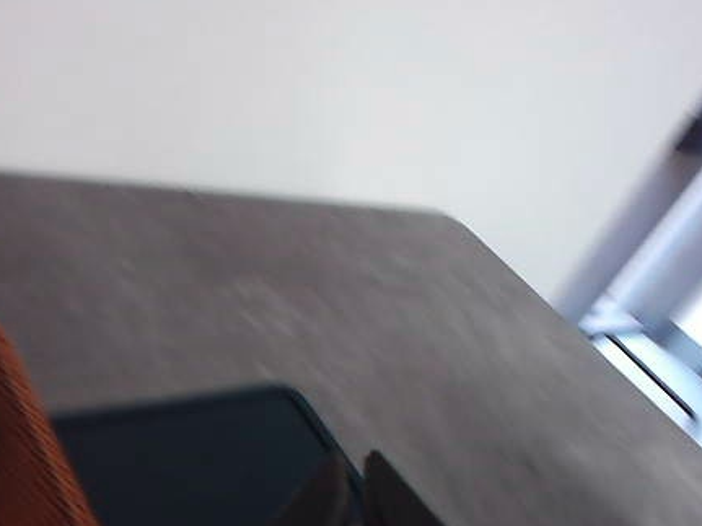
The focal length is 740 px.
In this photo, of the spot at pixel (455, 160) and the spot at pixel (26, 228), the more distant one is the spot at pixel (455, 160).
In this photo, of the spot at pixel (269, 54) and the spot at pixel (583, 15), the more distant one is the spot at pixel (583, 15).
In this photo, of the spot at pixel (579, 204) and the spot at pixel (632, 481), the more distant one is the spot at pixel (579, 204).
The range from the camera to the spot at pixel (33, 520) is 44.2 centimeters.
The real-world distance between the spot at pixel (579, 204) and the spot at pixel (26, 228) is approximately 120.7 centimeters.
